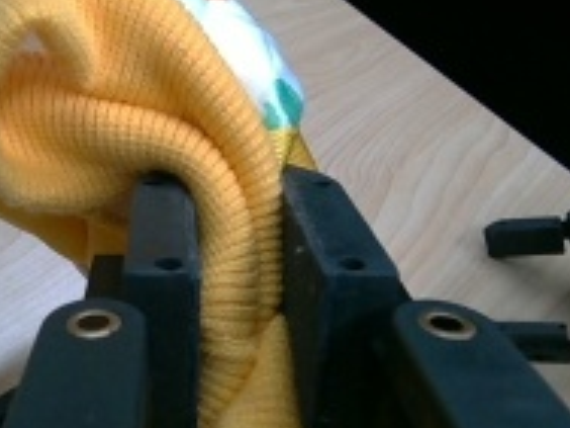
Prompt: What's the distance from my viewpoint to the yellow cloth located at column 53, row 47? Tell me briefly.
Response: That's 0.088 m.

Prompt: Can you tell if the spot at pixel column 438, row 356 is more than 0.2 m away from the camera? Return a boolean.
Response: False

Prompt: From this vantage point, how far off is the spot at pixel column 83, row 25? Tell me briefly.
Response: Around 0.089 m.

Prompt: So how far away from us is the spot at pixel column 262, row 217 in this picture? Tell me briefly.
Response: Roughly 0.100 m from the viewpoint.

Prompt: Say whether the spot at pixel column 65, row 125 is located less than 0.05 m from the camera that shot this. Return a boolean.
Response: False

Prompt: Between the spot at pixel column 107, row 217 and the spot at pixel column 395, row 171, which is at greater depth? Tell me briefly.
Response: The spot at pixel column 395, row 171 is deeper.

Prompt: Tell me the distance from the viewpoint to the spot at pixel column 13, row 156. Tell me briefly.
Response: Somewhere near 0.096 m.

